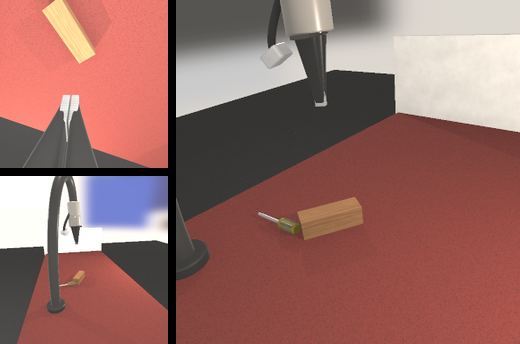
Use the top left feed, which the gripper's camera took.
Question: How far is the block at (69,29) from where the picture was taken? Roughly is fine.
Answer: I'd estimate 26 cm.

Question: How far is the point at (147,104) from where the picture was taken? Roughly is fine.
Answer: I'd estimate 40 cm.

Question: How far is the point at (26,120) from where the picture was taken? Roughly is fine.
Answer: I'd estimate 46 cm.

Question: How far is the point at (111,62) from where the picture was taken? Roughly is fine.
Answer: I'd estimate 34 cm.

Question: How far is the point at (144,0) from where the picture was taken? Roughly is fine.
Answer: I'd estimate 26 cm.

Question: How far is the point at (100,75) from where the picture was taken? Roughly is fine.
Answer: I'd estimate 36 cm.

